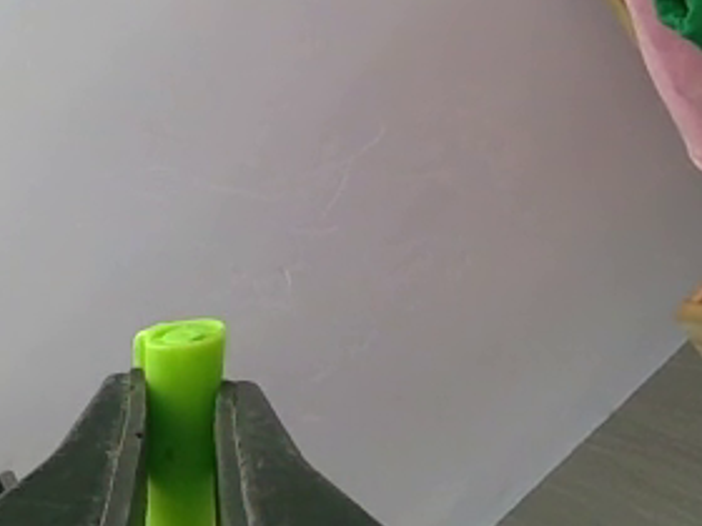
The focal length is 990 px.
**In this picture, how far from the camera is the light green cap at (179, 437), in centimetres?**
13.8cm

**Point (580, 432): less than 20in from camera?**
No

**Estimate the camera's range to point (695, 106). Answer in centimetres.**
54.7cm

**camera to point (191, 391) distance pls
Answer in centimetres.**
13.6cm

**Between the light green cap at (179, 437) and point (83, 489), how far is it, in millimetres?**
45mm

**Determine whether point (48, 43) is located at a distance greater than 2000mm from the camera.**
No

